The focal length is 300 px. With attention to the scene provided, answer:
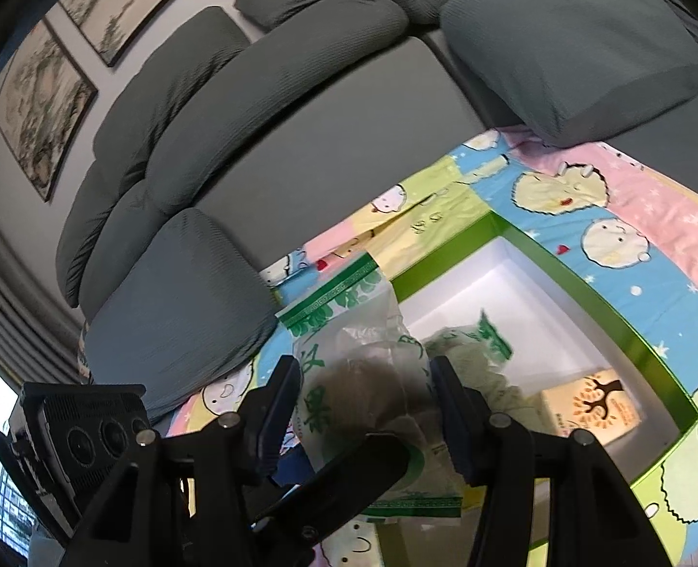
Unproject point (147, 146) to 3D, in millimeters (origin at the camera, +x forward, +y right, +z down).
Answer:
(565, -517, -346)

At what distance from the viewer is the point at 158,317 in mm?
533

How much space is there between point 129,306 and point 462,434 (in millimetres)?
741

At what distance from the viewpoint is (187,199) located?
0.611m

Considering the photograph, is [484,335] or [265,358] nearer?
[484,335]

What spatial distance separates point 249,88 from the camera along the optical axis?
479 mm

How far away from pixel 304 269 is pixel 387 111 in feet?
1.271

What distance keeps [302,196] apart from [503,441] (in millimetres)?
609

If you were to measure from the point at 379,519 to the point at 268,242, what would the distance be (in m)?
0.630

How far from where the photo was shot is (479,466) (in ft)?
0.196

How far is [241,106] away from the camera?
496 millimetres

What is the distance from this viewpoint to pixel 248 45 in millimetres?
496

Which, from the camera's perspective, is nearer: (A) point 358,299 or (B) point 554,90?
(A) point 358,299

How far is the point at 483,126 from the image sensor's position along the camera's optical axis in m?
0.510

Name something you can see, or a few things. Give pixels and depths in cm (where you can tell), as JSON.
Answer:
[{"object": "cartoon-print blanket", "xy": [654, 224]}, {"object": "tree drawing", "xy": [590, 406], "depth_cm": 12.3}]

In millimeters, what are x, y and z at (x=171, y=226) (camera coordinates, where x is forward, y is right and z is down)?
(541, -379, -121)

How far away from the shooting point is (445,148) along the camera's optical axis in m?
0.533

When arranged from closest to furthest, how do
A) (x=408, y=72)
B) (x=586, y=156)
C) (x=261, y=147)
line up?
(x=586, y=156)
(x=408, y=72)
(x=261, y=147)
